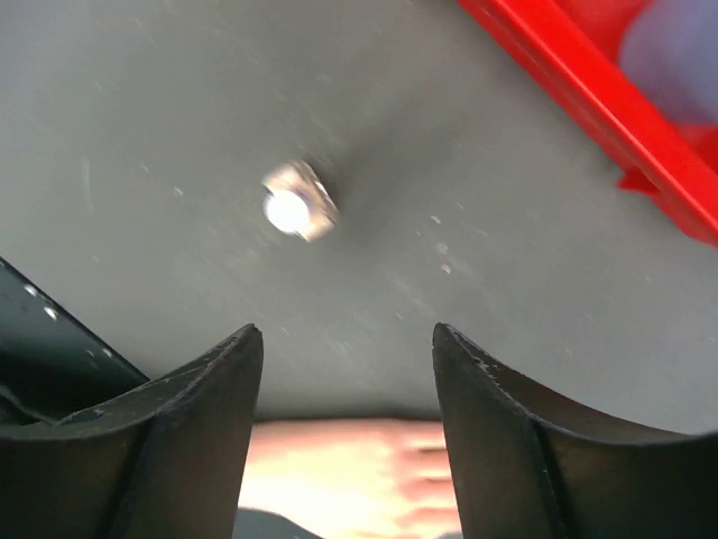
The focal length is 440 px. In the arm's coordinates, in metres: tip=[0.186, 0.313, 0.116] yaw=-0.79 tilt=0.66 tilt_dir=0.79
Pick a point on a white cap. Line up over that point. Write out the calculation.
White cap: pixel (287, 212)
Spot straight below the gripper: (351, 271)
Offset right in the picture ≈ -0.024 m
Offset up in the picture ≈ 0.038 m
Picture right, in the arm's axes = (cos(yaw), sin(yaw)) = (cos(-0.79), sin(-0.79)) = (0.704, -0.710)
Picture up, in the arm's axes = (-sin(yaw), cos(yaw)) = (0.710, 0.704)
Move = offset right * picture right + offset up * picture up = -0.024 * (0.704, -0.710) + 0.038 * (0.710, 0.704) = (0.010, 0.044) m
New position = tip + move = (0.186, 0.313) + (0.010, 0.044) = (0.196, 0.357) m
Length of the move = sqrt(0.010^2 + 0.044^2) = 0.045 m
Lined up already (within 0.02 m)? 0.045 >= 0.02, so no
